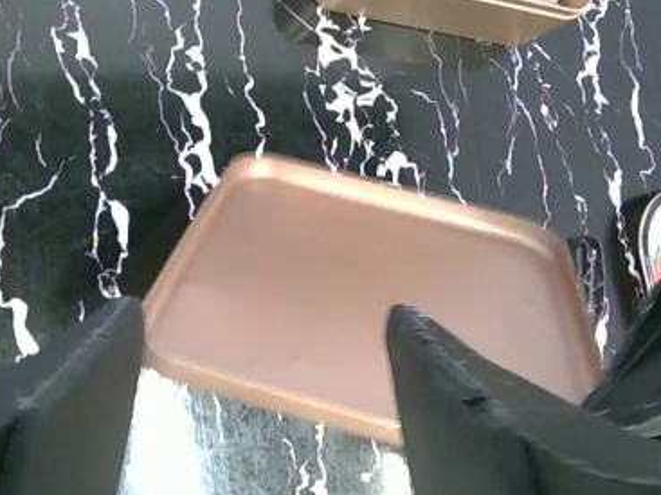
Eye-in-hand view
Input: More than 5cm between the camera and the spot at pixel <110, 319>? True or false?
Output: True
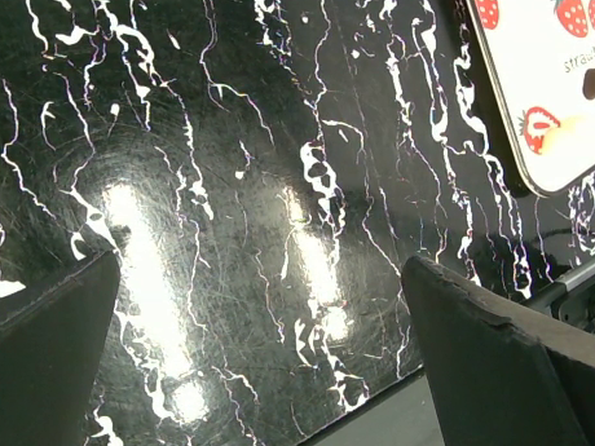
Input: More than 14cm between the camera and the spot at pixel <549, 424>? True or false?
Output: False
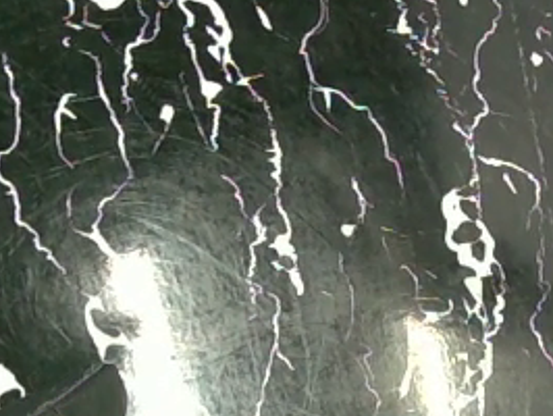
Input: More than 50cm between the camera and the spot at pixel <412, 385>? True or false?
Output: False
